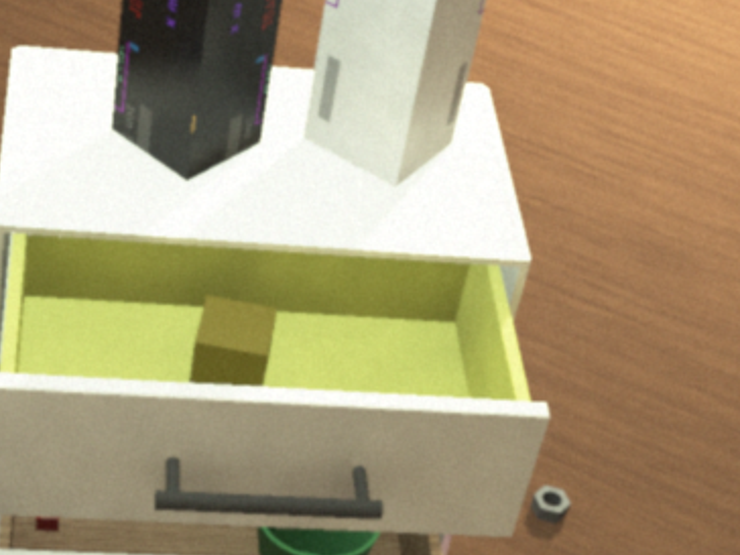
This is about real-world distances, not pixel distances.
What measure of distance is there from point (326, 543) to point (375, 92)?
38.0cm

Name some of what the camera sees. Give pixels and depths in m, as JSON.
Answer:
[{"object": "nut", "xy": [549, 511], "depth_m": 1.400}]

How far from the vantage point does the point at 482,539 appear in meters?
1.38

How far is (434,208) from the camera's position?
3.692ft

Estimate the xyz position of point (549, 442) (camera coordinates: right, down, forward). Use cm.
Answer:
(15.0, 13.7, 147.8)

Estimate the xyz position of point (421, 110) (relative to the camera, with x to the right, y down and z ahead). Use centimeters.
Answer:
(3.2, -10.4, 111.0)

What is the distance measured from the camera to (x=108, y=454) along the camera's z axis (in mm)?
993

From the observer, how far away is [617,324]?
161.1 centimetres

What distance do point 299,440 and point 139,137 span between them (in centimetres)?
24.0

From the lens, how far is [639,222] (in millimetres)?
1736

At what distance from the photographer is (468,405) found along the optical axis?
3.286 feet

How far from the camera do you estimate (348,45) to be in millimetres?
1101

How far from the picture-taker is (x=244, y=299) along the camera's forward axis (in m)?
1.18
